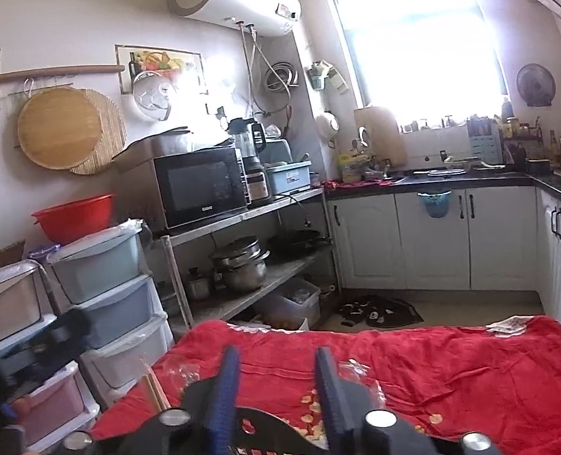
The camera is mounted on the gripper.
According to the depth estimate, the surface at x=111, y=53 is 1.26m from the camera.
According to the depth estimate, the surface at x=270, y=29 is 1.94m from the camera.
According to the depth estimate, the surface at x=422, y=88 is 2.08m from the camera.
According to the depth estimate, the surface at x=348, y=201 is 1.92m from the camera.
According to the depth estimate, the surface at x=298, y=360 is 0.54m from the camera.
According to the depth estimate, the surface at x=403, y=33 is 2.04m from the camera.
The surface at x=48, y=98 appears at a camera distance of 0.99m.
